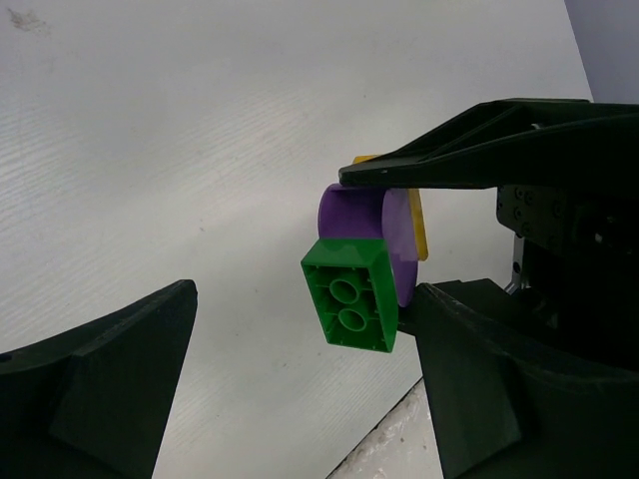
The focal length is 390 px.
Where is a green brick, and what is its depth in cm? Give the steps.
Location: (346, 271)
Edges: (312, 295), (395, 295)
Size in the image = 395 - 312 = 83 px
Physical size: about 3.6 cm
Distance = focal length * physical size / size in the image = 390 * 3.6 / 83 = 16.9 cm
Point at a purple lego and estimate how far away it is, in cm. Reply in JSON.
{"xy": [353, 212], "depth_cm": 17.1}
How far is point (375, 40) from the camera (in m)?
0.385
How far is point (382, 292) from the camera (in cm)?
16.0
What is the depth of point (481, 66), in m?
0.458
